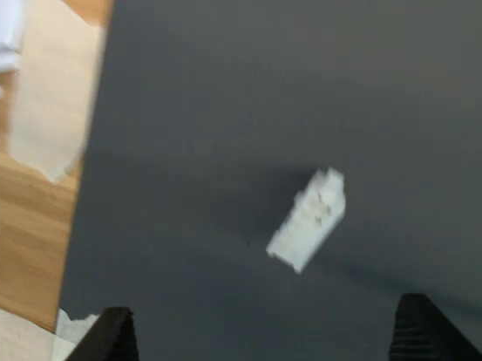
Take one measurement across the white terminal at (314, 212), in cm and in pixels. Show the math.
True size ~ 3.6 cm
Opposite edges: (280, 258), (343, 175)
Apparent size = sqrt((343 - 280)**2 + (258 - 175)**2) = 104 px
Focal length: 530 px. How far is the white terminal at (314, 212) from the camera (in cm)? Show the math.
Depth = focal length * true size / apparent size = 530 * 3.6 / 104 = 18.3 cm
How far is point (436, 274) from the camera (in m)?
0.185
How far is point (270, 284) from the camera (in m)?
0.201
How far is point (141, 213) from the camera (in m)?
0.205
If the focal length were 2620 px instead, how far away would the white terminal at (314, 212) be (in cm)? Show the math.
Depth = focal length * true size / apparent size = 2620 * 3.6 / 104 = 90.7 cm
